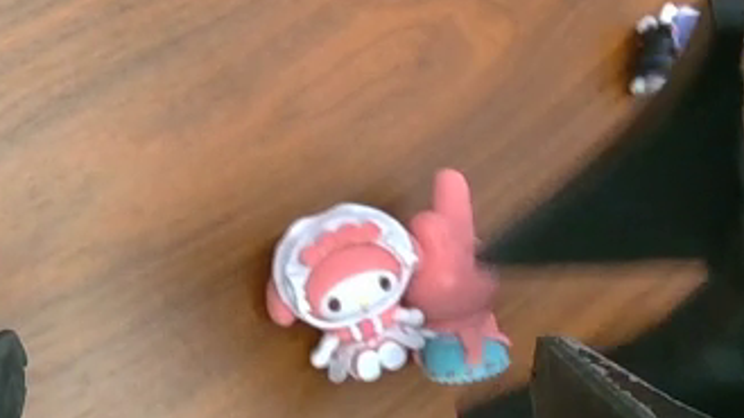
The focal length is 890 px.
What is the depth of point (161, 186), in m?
0.315
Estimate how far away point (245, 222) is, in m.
0.331
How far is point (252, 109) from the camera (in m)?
0.338
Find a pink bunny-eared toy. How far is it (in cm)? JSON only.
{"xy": [347, 258], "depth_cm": 30.9}
